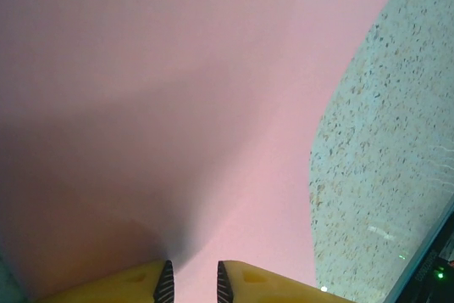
### Sideways adjustment for the flat paper at (172, 104), in millimetres?
Left 5 mm

### Which vertical way does the arm shift, in its camera's picture, to aim straight at the flat paper at (172, 104)?
[a] up [b] down
a

### What is the remaining forward travel for the fingers to reach the flat paper at (172, 104), in millimetres?
7 mm

